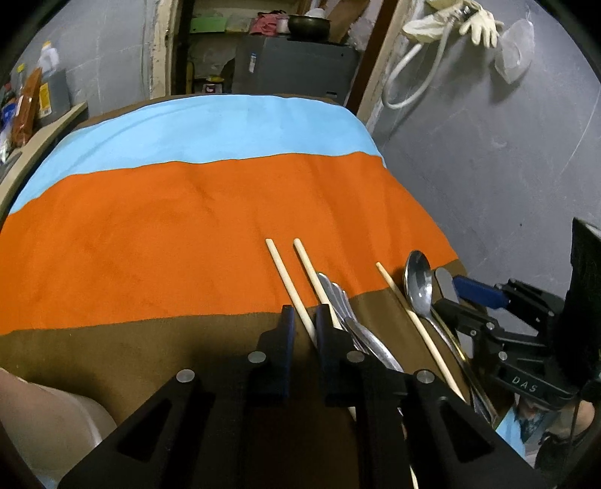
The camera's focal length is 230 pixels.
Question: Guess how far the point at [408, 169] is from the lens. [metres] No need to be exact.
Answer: 0.76 metres

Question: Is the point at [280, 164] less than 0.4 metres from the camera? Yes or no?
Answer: yes

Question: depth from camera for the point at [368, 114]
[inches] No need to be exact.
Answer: 29 inches

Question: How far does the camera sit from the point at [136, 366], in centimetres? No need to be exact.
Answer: 9 centimetres

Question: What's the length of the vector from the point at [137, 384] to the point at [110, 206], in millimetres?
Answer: 135 millimetres

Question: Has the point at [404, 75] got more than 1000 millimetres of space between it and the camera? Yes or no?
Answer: no

